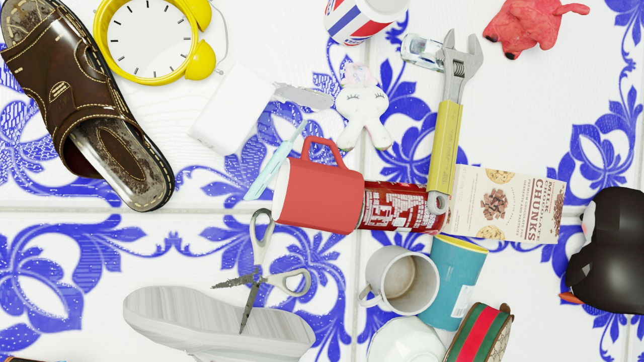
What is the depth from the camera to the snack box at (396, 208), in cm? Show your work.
Opposite edges: (362, 209), (446, 215)
True size across the view ≈ 11.4 cm
Size in pixels = sqrt((446 - 362)^2 + (215 - 209)^2) = 84 px
Focal length ≈ 460 px
Distance from the camera = focal length * true size / size in pixels = 460 * 11.4 / 84 = 62.4 cm
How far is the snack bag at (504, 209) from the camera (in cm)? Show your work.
Opposite edges: (450, 198), (561, 215)
True size across the view ≈ 16.3 cm
Size in pixels = sqrt((561 - 450)^2 + (215 - 198)^2) = 112 px
Distance from the camera = focal length * true size / size in pixels = 460 * 16.3 / 112 = 66.9 cm
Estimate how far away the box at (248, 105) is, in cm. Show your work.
Opposite edges: (188, 134), (333, 101)
True size across the view ≈ 18.0 cm
Size in pixels = sqrt((333 - 188)^2 + (134 - 101)^2) = 149 px
Distance from the camera = focal length * true size / size in pixels = 460 * 18.0 / 149 = 55.6 cm
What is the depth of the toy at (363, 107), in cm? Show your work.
Opposite edges: (348, 63), (351, 150)
True size across the view ≈ 11.7 cm
Size in pixels = sqrt((351 - 348)^2 + (150 - 63)^2) = 87 px
Distance from the camera = focal length * true size / size in pixels = 460 * 11.7 / 87 = 61.9 cm
